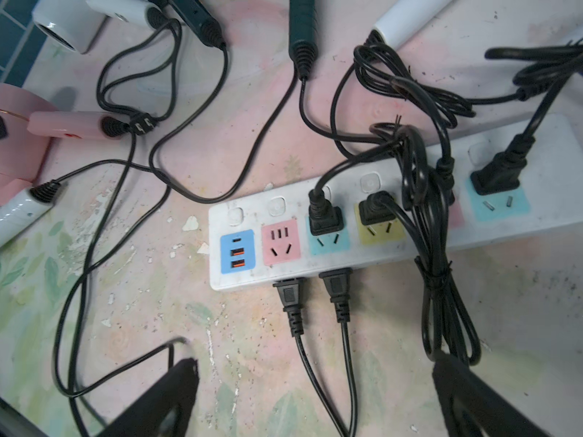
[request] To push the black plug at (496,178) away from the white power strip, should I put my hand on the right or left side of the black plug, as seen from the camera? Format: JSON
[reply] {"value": "left"}
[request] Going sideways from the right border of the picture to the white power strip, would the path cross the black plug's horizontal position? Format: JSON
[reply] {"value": "yes"}
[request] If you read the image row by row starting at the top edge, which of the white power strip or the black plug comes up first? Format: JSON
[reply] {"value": "the black plug"}
